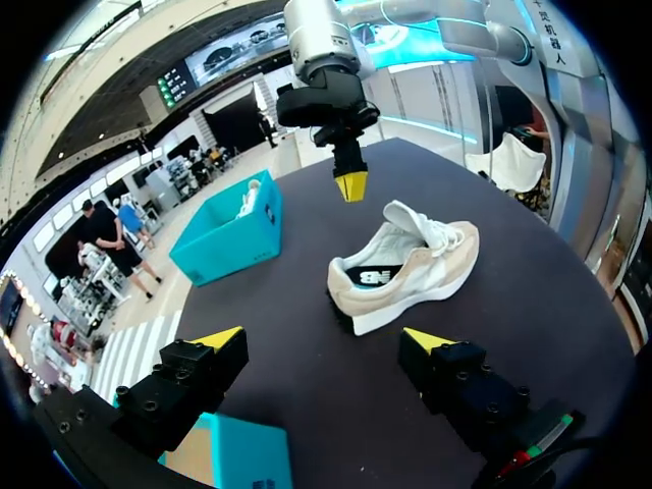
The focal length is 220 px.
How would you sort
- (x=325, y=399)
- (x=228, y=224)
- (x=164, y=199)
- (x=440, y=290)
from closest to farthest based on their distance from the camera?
(x=325, y=399), (x=440, y=290), (x=228, y=224), (x=164, y=199)

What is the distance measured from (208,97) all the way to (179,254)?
8.027m

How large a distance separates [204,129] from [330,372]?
8327 millimetres

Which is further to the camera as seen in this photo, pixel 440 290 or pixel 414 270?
pixel 440 290

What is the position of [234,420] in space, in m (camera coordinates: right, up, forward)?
(-0.097, -0.185, 0.165)

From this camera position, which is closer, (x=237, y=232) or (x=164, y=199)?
(x=237, y=232)

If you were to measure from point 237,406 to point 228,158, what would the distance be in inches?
310.88

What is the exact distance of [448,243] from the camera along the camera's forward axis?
0.281m

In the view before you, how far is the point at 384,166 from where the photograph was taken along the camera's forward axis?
751 mm

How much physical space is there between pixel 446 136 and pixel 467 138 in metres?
0.421

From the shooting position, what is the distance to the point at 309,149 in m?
4.606

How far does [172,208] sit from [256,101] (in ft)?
15.564

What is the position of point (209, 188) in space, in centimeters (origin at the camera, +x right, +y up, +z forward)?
(-339.7, 180.3, 558.5)

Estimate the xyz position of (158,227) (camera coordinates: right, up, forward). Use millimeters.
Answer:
(-4795, 639, 4888)

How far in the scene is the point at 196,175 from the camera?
6021mm

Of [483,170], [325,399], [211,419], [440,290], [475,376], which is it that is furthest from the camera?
[483,170]

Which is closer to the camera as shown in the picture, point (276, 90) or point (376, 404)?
point (376, 404)

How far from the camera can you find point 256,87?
566.6cm

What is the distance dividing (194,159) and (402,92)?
22.262 feet

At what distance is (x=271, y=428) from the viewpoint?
215 millimetres

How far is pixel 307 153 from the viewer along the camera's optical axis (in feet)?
14.237

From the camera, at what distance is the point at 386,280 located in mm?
293

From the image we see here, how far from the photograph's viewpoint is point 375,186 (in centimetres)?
65.0
